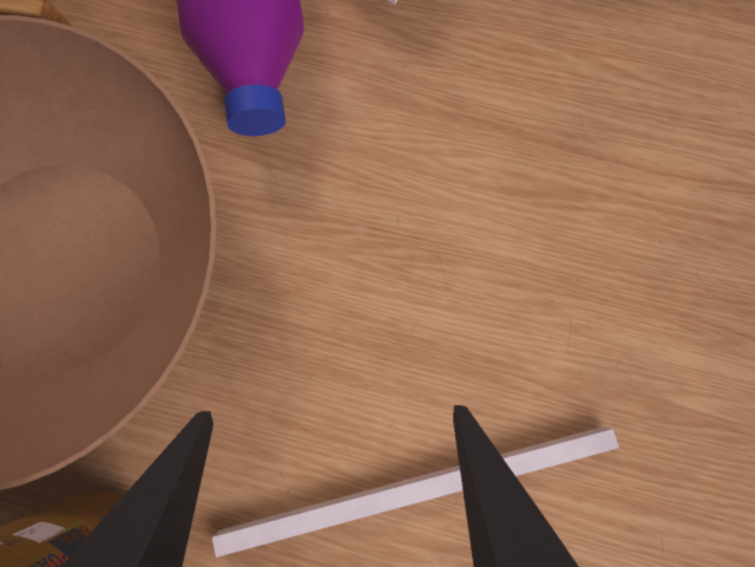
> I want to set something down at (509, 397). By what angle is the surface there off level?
0 degrees
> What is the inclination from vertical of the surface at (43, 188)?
90 degrees
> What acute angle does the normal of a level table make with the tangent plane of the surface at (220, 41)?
53 degrees
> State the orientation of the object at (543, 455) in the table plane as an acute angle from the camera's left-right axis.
15 degrees
